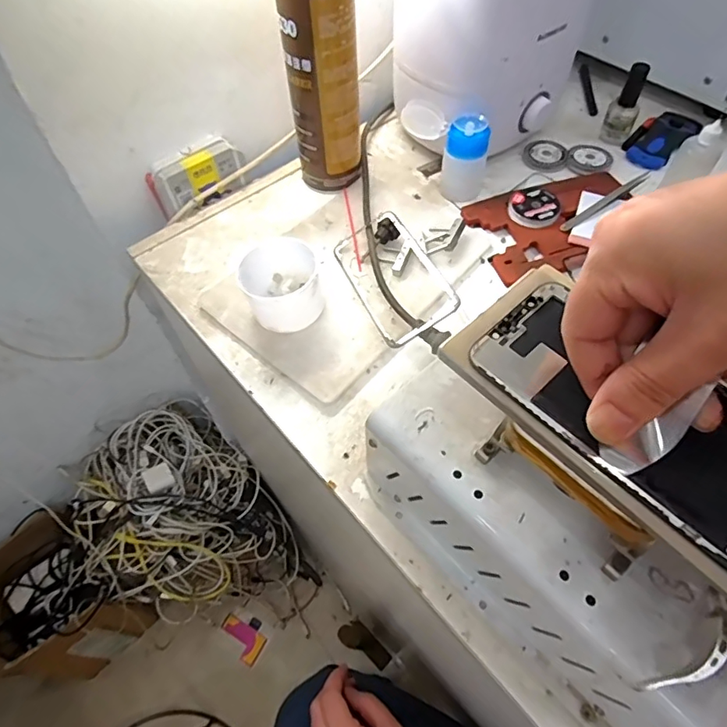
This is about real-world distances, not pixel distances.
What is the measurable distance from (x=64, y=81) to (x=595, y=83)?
1.973 ft

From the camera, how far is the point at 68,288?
66.6 centimetres

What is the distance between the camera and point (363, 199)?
0.508 metres

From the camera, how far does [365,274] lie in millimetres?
459

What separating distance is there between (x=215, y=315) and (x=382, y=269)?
15.6 centimetres

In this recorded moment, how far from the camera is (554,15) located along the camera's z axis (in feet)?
1.460

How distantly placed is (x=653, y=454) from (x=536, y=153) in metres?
0.448

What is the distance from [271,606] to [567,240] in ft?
2.812

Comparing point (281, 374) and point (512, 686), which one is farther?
point (281, 374)

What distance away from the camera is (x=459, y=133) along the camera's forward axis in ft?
1.538

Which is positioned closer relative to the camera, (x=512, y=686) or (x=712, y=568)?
(x=712, y=568)

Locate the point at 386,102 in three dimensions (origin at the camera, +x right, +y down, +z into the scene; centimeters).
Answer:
(2.8, -31.9, 60.9)

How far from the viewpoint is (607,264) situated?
0.592 feet

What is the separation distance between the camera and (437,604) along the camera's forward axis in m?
0.314

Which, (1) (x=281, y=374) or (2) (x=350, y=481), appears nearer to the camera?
(2) (x=350, y=481)

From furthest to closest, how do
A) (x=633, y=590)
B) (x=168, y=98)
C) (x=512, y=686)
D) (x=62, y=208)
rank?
(x=62, y=208) → (x=168, y=98) → (x=512, y=686) → (x=633, y=590)

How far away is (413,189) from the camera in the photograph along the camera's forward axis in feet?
1.744

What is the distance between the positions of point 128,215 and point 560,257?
43.3cm

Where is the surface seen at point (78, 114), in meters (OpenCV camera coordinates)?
(-0.243, -0.213, 0.424)

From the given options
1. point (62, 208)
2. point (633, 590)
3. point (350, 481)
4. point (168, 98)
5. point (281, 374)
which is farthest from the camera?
point (62, 208)

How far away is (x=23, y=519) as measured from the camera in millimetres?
917

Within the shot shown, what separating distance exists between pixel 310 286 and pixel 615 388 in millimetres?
255

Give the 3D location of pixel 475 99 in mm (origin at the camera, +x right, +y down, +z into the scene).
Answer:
(109, -256, 482)
